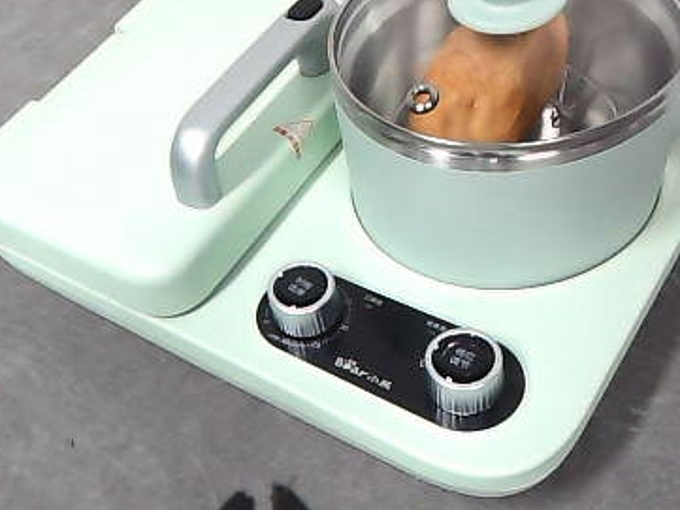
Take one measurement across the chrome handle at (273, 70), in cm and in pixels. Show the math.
Physical size ~ 13.3 cm
Edge pixels: (174, 189), (332, 0)
Size in the image = sqrt((332 - 174)**2 + (189 - 0)**2) = 246 px
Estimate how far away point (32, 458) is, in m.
0.461
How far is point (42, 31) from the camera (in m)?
0.717
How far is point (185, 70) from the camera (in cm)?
49.5
